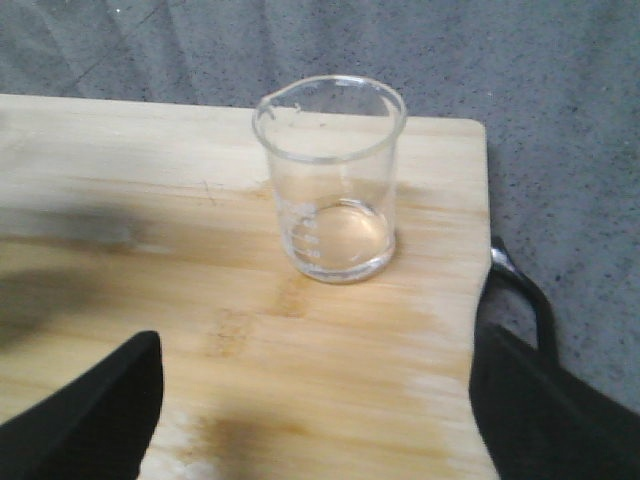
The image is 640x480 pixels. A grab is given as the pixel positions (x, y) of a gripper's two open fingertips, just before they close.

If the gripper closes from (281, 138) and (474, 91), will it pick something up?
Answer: No

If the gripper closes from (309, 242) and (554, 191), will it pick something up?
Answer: No

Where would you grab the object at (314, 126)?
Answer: [[215, 207], [441, 146]]

